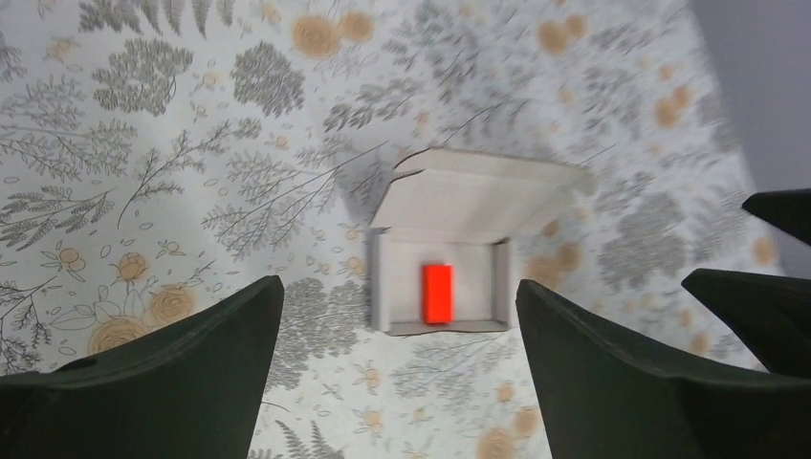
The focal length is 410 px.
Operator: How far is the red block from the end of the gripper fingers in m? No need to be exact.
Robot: 0.22 m in a straight line.
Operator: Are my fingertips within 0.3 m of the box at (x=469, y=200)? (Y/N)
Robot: Y
